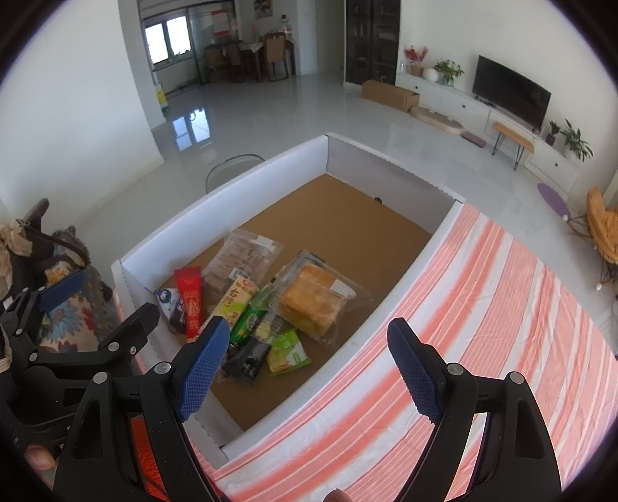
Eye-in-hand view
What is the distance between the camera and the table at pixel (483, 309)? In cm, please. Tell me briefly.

30.7 centimetres or so.

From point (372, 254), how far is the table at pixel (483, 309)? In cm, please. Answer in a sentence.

They're about 21.8 centimetres apart.

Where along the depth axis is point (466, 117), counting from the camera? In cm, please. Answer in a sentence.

Point (466, 117) sits about 176.9 centimetres away.

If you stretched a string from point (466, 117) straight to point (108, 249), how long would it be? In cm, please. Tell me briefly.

Roughly 330.7 centimetres.

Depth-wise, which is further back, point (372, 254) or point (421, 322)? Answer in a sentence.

That's point (372, 254).

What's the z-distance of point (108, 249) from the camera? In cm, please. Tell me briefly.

109.6 centimetres from the camera.

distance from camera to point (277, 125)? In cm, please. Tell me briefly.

Looks like 191.6 centimetres.

